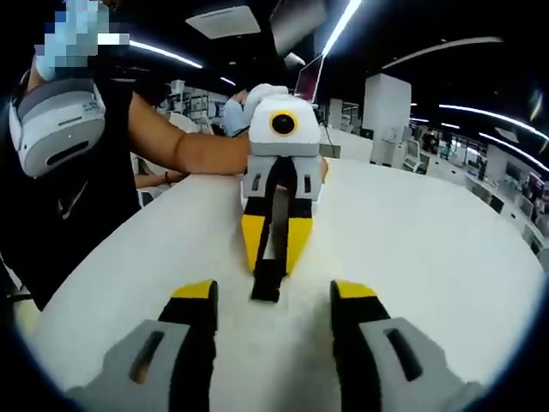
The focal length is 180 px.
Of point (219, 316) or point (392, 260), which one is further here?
point (392, 260)

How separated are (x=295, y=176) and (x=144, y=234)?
0.187 metres

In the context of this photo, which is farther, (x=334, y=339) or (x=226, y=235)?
(x=226, y=235)

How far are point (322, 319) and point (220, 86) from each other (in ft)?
21.723

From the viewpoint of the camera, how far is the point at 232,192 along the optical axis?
290 millimetres

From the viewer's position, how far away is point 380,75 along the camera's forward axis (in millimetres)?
3078

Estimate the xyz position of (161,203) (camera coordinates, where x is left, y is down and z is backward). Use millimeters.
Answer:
(174, -2, -245)

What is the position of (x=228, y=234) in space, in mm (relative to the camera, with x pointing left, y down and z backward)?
(48, 32, -189)

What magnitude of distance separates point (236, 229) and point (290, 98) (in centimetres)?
15.5

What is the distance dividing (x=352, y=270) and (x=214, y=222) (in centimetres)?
16.1

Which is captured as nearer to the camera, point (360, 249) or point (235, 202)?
point (360, 249)

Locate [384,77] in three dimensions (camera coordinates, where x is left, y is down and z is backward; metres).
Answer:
(-2.818, -3.232, -3.073)

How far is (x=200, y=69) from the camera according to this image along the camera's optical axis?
12.651 feet

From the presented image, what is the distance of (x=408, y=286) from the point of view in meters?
0.121

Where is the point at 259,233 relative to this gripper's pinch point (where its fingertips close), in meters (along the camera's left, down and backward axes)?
(0.023, -0.032, -0.021)

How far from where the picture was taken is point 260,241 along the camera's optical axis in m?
0.146

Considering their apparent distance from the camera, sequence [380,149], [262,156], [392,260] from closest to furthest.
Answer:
1. [392,260]
2. [262,156]
3. [380,149]

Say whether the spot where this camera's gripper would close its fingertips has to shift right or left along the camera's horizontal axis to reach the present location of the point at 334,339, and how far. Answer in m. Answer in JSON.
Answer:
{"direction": "right", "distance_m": 0.027}

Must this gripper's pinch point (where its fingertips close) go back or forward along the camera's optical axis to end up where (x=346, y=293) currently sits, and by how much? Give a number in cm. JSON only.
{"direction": "back", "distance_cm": 3.8}

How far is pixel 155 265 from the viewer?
0.136 meters

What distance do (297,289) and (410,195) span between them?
14.53 inches

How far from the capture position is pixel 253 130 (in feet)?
0.587

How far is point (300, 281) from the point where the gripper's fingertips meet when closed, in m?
0.016

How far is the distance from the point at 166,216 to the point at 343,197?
0.275 meters

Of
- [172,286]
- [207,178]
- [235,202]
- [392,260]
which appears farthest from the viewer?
[207,178]

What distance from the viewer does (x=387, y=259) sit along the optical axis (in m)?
0.156

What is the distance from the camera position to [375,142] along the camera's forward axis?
3830mm
